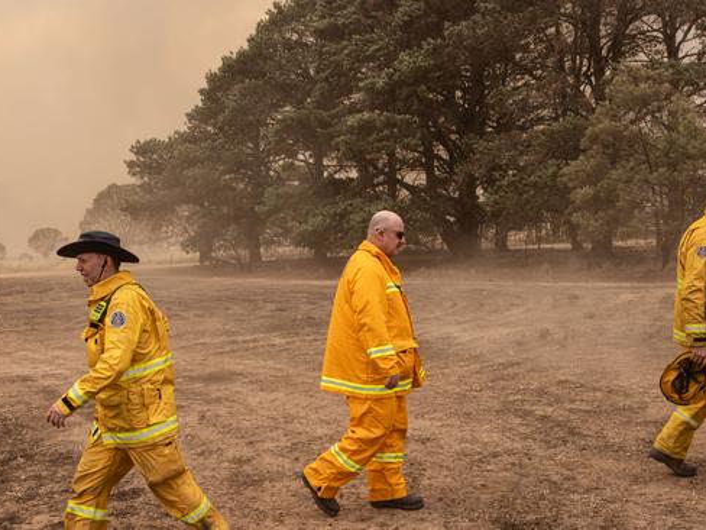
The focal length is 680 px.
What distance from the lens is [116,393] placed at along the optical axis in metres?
3.61

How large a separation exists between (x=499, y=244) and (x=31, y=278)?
2652 centimetres

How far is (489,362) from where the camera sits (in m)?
10.5

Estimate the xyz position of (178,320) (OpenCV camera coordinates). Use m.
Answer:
(-4.35, 1.39, 16.89)

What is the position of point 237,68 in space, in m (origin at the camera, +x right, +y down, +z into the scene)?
(-6.44, -10.97, 37.90)

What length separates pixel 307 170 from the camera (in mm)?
36226

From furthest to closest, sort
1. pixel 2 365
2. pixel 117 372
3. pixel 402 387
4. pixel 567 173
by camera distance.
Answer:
pixel 567 173 > pixel 2 365 > pixel 402 387 > pixel 117 372

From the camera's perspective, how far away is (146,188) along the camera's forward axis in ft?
141

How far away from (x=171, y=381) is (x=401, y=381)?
1510mm

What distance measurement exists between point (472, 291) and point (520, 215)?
647cm

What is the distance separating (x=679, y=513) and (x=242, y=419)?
14.7ft

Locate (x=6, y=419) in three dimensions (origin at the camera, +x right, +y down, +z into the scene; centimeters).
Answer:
(-392, 174, 763)

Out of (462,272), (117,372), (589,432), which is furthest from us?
(462,272)

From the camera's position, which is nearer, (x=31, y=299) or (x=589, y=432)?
(x=589, y=432)

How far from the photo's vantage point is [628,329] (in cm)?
1259

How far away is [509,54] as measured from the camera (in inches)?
1081

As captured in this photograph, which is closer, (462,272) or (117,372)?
(117,372)

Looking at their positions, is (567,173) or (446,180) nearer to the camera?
(567,173)

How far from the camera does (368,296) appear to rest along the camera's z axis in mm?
4396

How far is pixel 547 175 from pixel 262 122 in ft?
61.9

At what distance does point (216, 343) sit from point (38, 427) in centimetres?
607

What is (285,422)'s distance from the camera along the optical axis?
24.1ft

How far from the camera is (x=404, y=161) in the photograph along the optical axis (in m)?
31.4
